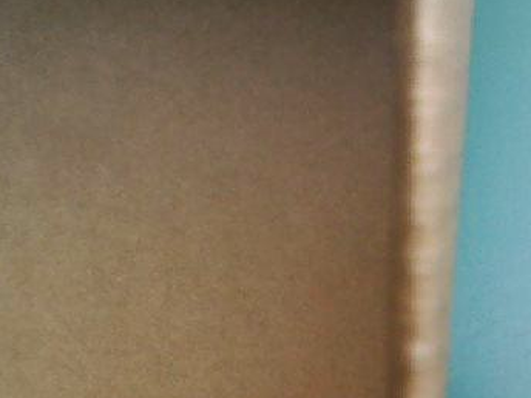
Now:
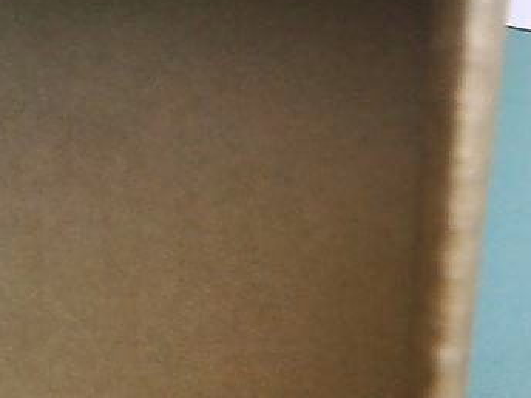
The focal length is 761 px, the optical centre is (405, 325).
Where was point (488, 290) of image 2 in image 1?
[527, 228]
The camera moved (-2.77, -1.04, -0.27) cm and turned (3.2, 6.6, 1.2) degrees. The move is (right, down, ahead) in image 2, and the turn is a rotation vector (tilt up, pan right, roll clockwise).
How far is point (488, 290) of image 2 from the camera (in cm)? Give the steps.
Same point in image 1: (527, 228)
Lens distortion: small
Without the rotation = (527, 228) rotated by (-3.2, -6.6, -1.2) degrees = (436, 270)
Shift in x = 436 - 488 = -52 px
Pixels from centre = 436 - 405 = 31 px
Depth = (focal length · move right - pixels from centre · move ahead) / shift = (761 · (-2.77) - 31 · (-0.27)) / (-52) = (-2107.97 - (-8.37)) / (-52) = -2099.6 / (-52) = 40.4 cm
